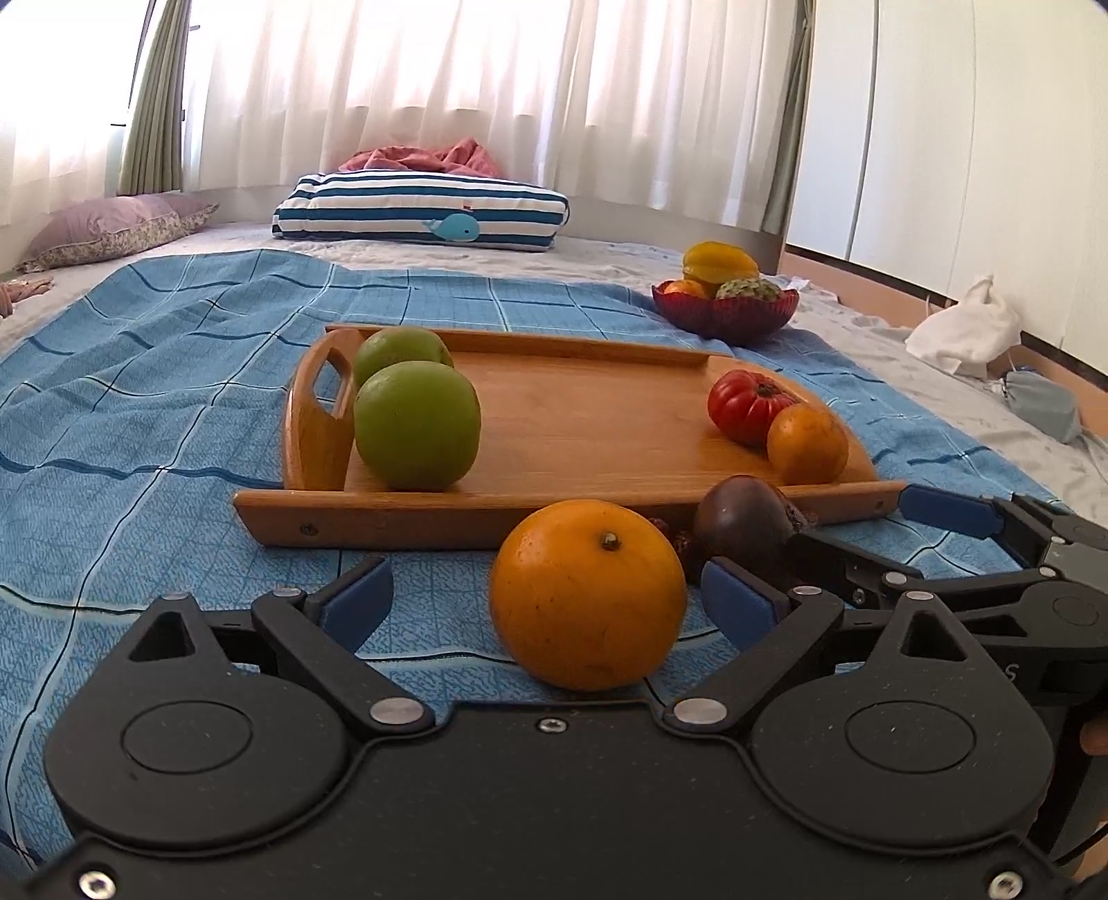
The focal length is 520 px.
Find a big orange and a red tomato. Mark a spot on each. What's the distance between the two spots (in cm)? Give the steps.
Big orange: at (587, 595), depth ≈ 14.2 cm
Red tomato: at (746, 406), depth ≈ 32.6 cm
Offset across the image ≈ 13.5 cm
Depth offset = 32.6 − 14.2 = 18.4 cm
Distance = √(offset across the image² + depth offset²) = √(13.5² + 18.4²) = 22.8 cm
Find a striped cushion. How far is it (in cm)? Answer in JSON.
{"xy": [422, 209], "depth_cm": 109.0}
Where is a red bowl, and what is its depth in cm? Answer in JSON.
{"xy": [726, 312], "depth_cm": 64.3}
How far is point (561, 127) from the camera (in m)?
1.527
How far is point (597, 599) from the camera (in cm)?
14.2
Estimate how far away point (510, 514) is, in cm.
21.1
